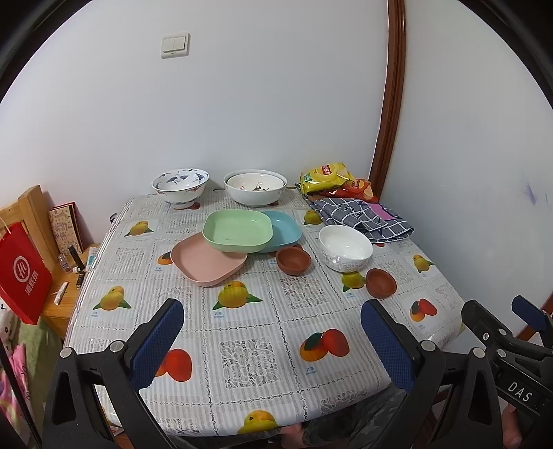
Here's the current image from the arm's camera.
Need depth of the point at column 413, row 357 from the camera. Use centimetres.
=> approximately 6.0 centimetres
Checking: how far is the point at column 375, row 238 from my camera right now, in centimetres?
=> approximately 52.2 centimetres
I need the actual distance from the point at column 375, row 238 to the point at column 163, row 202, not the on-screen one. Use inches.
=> approximately 25.2 inches
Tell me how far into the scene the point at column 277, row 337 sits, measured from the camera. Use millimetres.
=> approximately 307 millimetres
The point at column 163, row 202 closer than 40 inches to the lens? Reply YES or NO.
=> YES
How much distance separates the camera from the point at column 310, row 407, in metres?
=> approximately 0.219 metres
